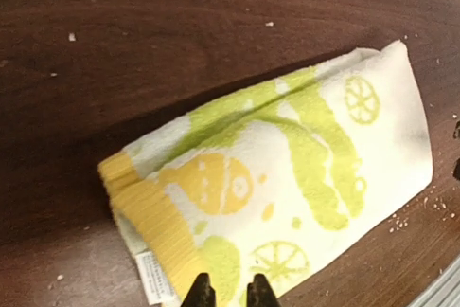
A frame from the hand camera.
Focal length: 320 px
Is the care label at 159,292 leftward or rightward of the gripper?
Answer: Left.
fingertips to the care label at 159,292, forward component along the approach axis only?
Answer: ~3.2 cm.
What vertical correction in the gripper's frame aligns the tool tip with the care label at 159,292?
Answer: Down 5.2 cm.
